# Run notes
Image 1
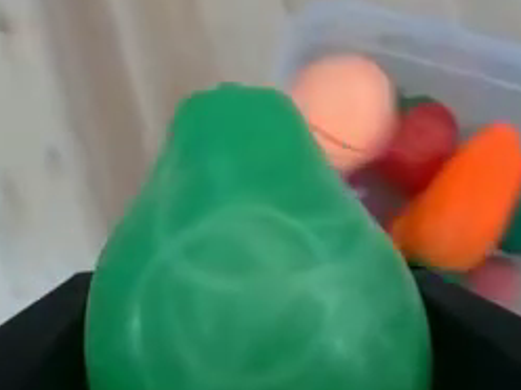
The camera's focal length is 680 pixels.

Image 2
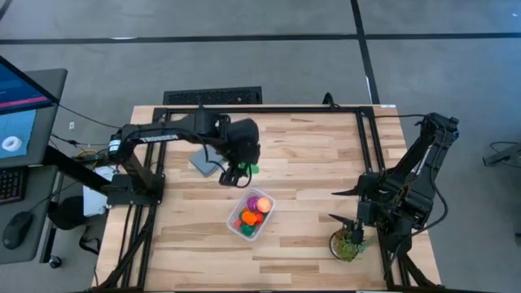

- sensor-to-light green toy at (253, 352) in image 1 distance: 0.07 m
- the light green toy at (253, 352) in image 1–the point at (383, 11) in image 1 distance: 0.33 m
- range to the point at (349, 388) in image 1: 0.07 m
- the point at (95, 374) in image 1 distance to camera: 0.08 m
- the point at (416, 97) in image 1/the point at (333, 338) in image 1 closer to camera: the point at (333, 338) in image 1
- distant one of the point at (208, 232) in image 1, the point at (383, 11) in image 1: the point at (383, 11) in image 1
